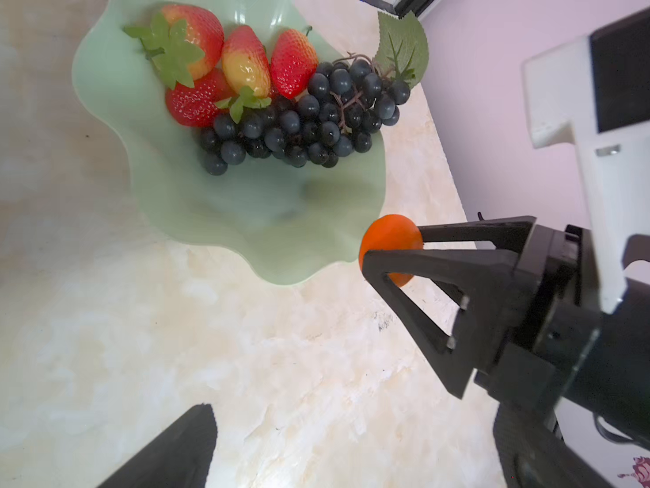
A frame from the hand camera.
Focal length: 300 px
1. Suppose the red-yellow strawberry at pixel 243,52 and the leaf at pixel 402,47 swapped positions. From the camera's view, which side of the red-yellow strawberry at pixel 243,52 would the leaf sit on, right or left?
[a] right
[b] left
b
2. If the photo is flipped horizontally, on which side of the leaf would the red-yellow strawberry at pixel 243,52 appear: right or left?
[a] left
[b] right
b
